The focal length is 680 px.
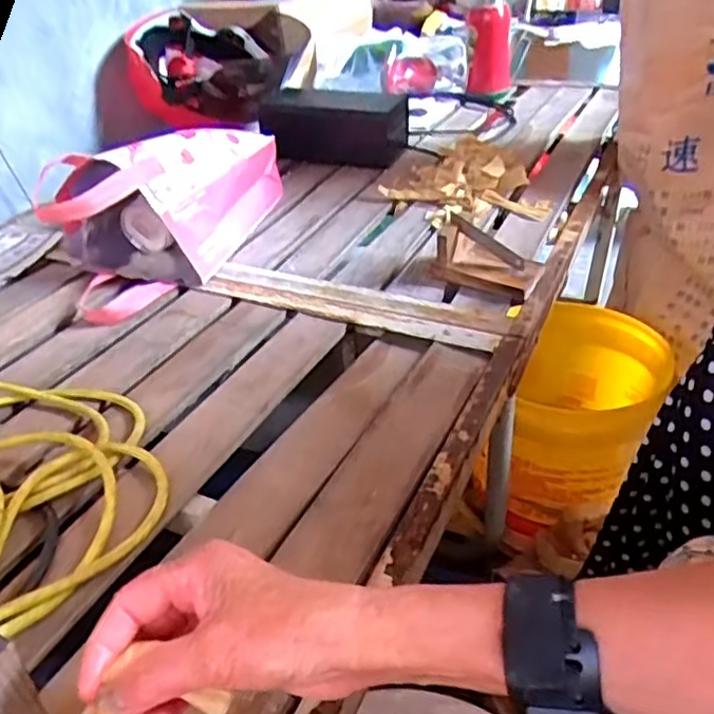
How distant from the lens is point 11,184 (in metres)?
1.020

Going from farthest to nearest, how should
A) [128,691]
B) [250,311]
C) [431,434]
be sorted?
[250,311], [431,434], [128,691]

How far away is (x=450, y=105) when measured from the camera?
1215 mm

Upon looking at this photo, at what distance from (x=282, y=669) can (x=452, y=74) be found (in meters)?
1.262

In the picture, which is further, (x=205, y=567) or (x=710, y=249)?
(x=710, y=249)

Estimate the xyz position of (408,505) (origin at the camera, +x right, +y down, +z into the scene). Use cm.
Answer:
(3.6, 10.5, 47.9)

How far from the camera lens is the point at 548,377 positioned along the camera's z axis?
100.5 cm

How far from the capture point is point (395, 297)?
730 millimetres

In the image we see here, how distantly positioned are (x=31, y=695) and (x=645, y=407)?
2.098 feet

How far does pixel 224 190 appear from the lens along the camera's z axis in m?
0.826

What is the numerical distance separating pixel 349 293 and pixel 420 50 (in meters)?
0.750

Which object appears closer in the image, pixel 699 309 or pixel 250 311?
pixel 250 311

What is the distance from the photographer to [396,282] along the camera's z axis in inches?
29.42

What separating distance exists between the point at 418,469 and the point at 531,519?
411 millimetres

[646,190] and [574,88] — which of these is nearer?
[646,190]

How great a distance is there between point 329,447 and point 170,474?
124mm

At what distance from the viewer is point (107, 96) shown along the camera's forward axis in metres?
1.292

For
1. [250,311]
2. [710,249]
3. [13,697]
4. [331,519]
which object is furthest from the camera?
[710,249]

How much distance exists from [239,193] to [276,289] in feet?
0.587

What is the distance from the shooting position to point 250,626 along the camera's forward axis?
27.4 cm

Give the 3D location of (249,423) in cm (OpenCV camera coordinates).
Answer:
(-9.1, 5.6, 57.2)

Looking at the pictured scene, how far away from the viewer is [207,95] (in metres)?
1.139

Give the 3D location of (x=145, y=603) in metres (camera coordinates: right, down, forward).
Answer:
(-0.094, 0.109, 0.300)
